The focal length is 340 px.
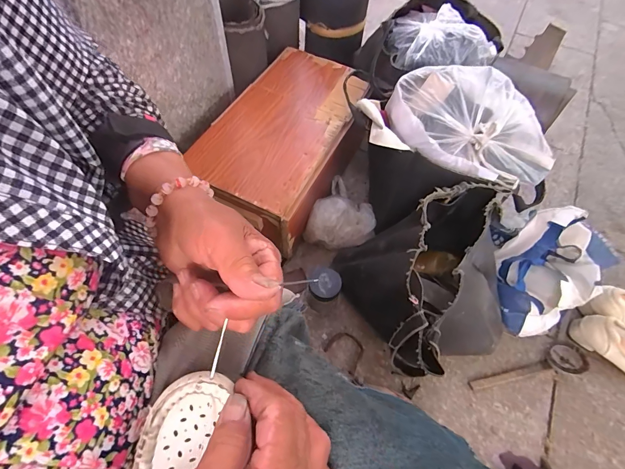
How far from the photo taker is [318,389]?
0.251 meters

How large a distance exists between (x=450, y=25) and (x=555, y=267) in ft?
1.765

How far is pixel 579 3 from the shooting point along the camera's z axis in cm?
129.2

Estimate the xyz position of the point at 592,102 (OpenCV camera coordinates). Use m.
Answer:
(0.874, -0.410, 1.061)

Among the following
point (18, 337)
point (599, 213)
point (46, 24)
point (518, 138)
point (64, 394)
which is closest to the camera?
point (18, 337)

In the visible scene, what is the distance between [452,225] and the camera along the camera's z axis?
2.243 ft

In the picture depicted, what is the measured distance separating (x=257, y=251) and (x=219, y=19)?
62.7 cm

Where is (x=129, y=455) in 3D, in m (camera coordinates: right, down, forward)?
(-0.115, 0.138, 0.213)

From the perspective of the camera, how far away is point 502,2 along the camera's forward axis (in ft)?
4.729

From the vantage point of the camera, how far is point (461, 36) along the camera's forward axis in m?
0.706

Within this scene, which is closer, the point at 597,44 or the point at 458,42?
the point at 458,42

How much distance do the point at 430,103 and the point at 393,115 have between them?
0.227ft

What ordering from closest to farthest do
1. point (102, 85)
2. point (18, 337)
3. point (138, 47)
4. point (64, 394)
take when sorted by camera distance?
point (18, 337) < point (64, 394) < point (102, 85) < point (138, 47)

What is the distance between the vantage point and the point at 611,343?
646 millimetres

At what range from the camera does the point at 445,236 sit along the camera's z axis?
2.310ft

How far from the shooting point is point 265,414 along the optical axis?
189 millimetres

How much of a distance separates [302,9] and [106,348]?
95.2 cm

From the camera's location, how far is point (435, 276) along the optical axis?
2.213ft

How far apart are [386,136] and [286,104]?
0.268 meters

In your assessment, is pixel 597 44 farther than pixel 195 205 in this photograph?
Yes

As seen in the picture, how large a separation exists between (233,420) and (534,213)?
2.177 feet

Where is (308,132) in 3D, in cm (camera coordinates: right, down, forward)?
(-0.9, -21.0, 70.2)
